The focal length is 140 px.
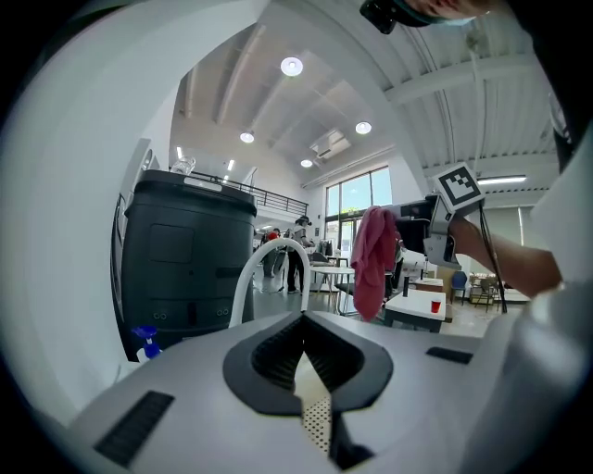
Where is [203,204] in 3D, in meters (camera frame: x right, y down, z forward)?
(-0.346, -0.131, 0.440)

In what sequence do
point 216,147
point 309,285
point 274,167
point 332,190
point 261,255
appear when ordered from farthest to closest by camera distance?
point 332,190
point 274,167
point 216,147
point 309,285
point 261,255

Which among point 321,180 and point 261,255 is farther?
point 321,180

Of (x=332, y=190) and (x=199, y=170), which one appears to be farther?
(x=332, y=190)

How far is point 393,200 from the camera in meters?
3.912

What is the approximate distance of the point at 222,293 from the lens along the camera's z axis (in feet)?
1.577

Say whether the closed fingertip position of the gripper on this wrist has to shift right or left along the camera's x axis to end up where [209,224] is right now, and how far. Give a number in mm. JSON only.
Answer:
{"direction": "left", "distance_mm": 334}

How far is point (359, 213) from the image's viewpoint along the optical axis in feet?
17.094

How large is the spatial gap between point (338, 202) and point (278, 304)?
5.346 metres

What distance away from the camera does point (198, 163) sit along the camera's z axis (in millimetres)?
4250

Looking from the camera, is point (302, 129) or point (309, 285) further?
point (302, 129)

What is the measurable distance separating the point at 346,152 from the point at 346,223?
2.995m

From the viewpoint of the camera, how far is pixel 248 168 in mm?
5313

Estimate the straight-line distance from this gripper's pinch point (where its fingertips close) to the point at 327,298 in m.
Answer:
1.647

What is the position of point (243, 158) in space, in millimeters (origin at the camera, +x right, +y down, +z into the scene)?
(-2270, -3322, 4986)

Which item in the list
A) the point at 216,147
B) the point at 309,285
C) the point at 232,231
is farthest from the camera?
the point at 216,147

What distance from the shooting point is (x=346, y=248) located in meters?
5.613

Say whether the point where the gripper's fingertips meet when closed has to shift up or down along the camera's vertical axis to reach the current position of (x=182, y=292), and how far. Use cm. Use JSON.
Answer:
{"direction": "down", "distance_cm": 12.4}

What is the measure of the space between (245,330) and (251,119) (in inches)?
240.38

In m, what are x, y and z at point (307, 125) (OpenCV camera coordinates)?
(0.279, -4.047, 4.093)

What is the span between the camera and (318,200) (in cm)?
672.6

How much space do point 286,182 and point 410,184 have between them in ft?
16.517

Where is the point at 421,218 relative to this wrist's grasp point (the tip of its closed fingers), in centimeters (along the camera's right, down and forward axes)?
(19.5, -8.9, 7.9)

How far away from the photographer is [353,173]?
17.014 ft

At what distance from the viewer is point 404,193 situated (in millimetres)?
3602

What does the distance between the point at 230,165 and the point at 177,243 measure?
5837 millimetres

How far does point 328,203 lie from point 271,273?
453.5 centimetres
